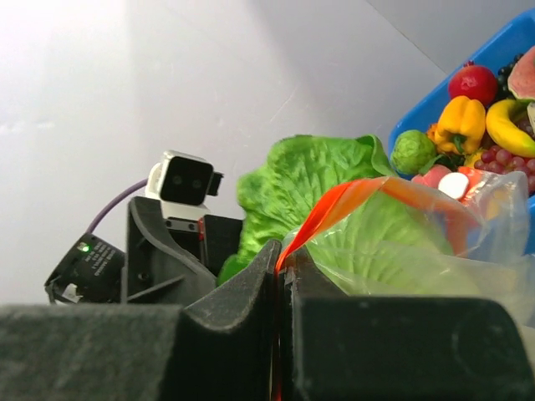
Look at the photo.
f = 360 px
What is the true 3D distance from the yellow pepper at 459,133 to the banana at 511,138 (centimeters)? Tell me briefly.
It comes to 7.5 cm.
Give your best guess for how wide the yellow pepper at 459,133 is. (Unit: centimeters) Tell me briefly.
My estimate is 6.8 cm.
